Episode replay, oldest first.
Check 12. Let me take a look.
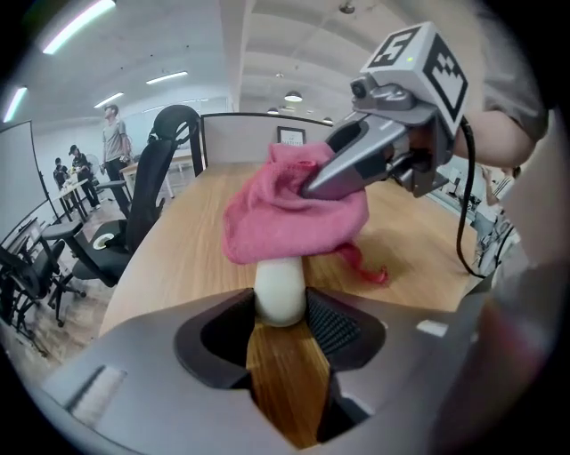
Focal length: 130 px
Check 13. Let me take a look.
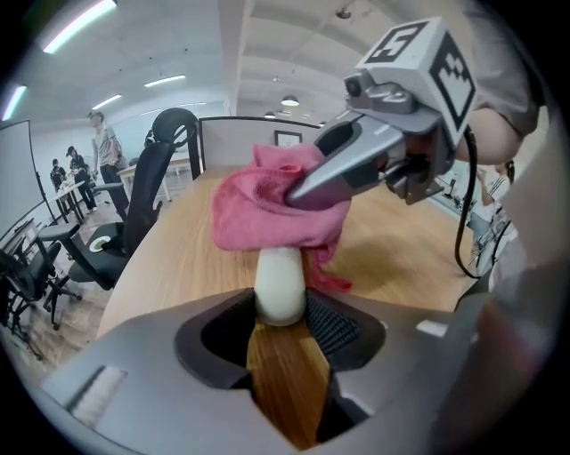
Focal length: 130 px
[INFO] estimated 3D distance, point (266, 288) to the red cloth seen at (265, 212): 2.5in
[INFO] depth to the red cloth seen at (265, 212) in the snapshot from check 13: 4.5in
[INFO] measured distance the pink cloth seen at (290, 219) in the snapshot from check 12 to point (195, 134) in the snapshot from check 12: 33.1in
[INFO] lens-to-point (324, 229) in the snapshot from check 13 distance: 4.5in
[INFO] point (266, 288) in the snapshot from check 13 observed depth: 3.9in
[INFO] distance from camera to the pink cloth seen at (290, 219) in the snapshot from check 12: 4.6in
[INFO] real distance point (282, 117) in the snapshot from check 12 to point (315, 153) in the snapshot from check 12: 26.3in
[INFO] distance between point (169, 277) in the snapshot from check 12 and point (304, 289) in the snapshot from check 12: 5.4in
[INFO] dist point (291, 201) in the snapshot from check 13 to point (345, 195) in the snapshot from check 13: 1.9in
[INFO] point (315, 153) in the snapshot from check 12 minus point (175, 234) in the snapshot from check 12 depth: -1.7in
